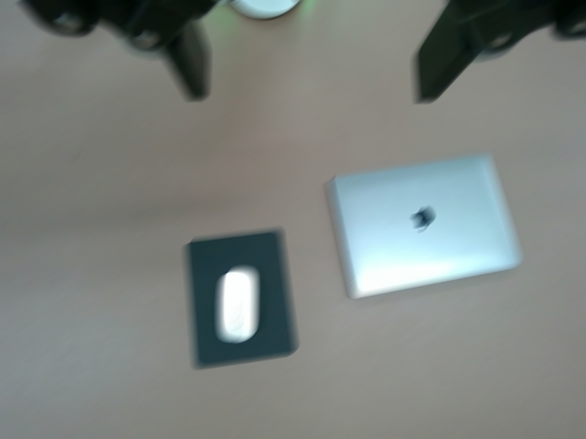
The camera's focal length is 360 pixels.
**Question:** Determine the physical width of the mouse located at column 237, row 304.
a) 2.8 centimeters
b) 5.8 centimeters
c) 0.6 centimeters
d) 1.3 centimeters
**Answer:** b

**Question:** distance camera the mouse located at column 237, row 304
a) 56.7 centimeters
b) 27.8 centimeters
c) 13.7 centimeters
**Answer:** a

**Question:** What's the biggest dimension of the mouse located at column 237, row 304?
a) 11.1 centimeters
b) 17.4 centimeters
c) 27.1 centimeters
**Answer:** a

